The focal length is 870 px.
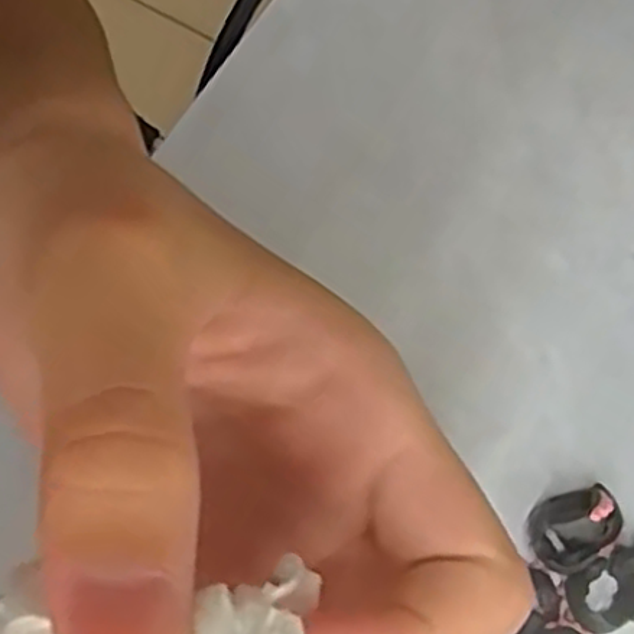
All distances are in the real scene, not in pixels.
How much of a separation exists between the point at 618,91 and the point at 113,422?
0.176m

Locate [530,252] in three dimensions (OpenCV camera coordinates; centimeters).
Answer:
(5.5, -1.7, 21.7)

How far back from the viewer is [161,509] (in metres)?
0.104

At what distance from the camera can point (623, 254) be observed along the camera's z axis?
0.702 feet

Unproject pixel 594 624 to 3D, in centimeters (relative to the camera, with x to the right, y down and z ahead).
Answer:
(6.2, 6.8, 18.7)

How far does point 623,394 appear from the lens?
0.670 feet

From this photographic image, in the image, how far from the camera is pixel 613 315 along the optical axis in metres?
0.210

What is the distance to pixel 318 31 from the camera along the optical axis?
24.4cm

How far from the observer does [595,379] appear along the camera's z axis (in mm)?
206

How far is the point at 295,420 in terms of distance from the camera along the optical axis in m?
0.137

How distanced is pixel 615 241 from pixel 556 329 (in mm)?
29

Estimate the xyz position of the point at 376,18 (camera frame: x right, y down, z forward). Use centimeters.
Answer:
(1.7, -8.4, 24.2)

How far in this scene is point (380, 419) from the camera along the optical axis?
0.436ft

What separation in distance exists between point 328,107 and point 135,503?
6.06 inches

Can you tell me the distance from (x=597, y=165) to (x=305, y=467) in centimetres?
12.9

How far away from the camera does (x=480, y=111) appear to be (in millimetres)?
229
